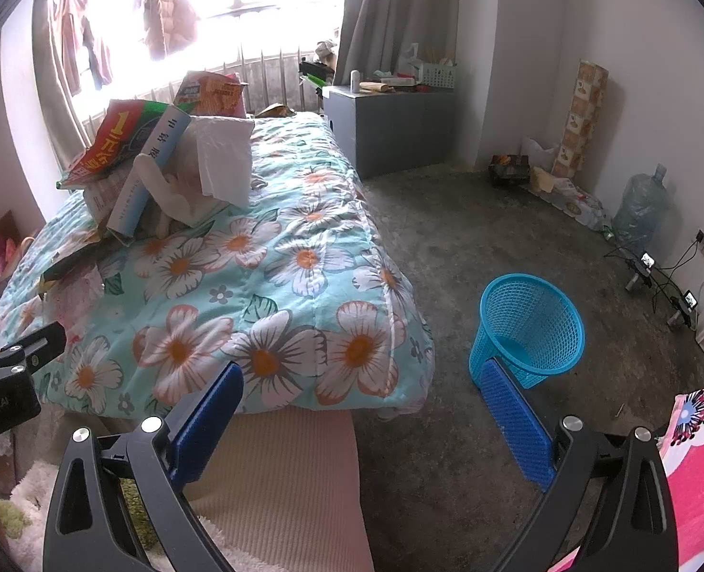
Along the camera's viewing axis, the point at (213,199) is 11 inches out.
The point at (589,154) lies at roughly 45 inches from the camera.
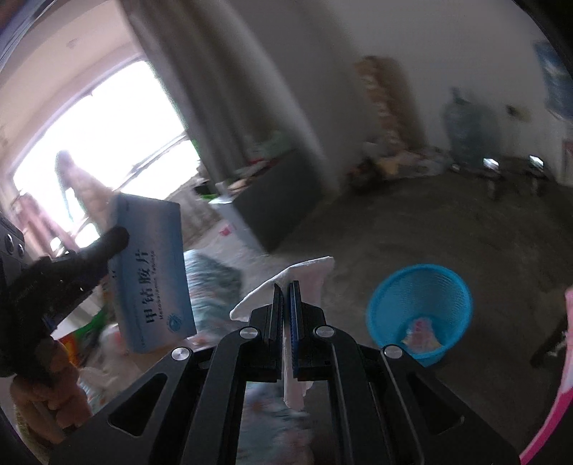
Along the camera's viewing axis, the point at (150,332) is 6 inches out.
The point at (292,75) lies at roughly 45 inches from the camera.
